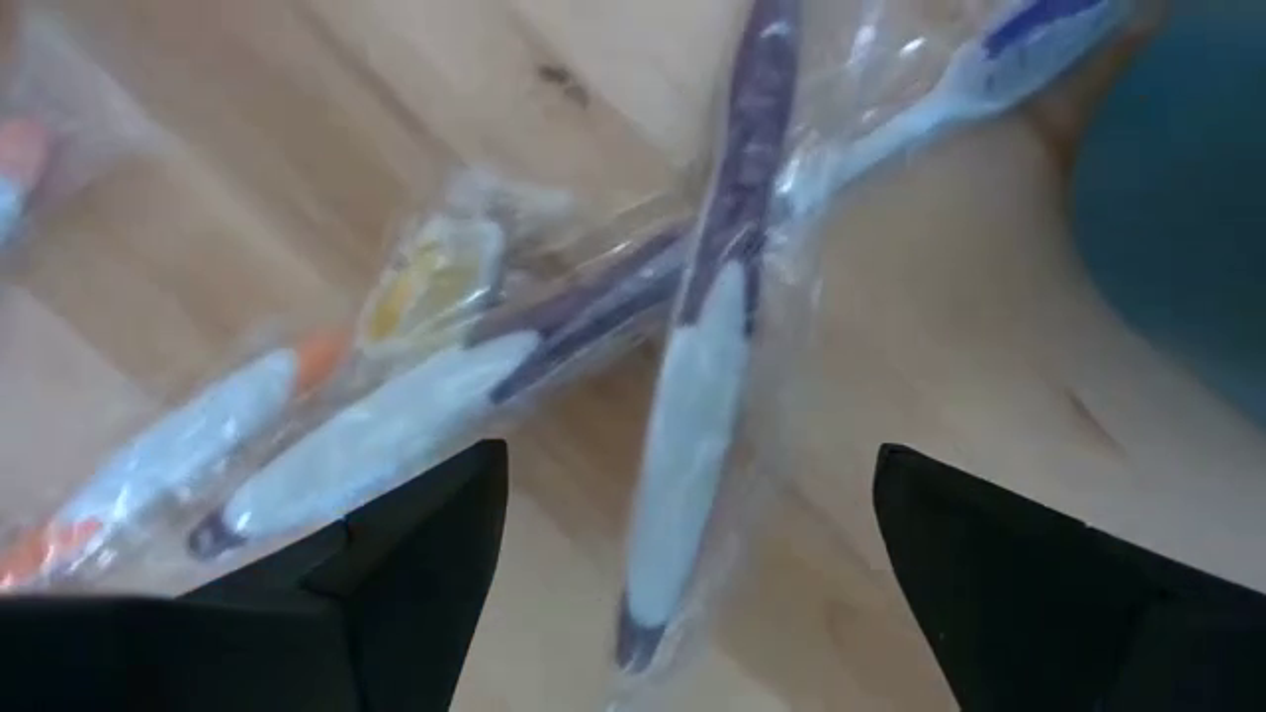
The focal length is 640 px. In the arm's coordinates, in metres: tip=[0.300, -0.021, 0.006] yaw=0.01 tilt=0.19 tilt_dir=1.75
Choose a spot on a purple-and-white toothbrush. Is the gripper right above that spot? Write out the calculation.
Purple-and-white toothbrush: at (681, 428)
Where the gripper would land: (695, 464)
Gap right in the image ≈ -0.003 m
Gap up in the image ≈ 0.007 m
Image right, in the arm's axes = (cos(yaw), sin(yaw)) = (cos(0.01), sin(0.01)) = (1.000, 0.010)
Image up, in the arm's axes = (-sin(yaw), cos(yaw)) = (-0.010, 1.000)
Move = gap right · image right + gap up · image up = -0.003 · (1.000, 0.010) + 0.007 · (-0.010, 1.000) = (-0.003, 0.007) m
Goal = tip + move = (0.300, -0.021) + (-0.003, 0.007) = (0.297, -0.014) m
Distance to move = √((-0.003)² + 0.007²) = 0.008 m
Lined up (within 0.02 m)? 0.008 < 0.02, so yes
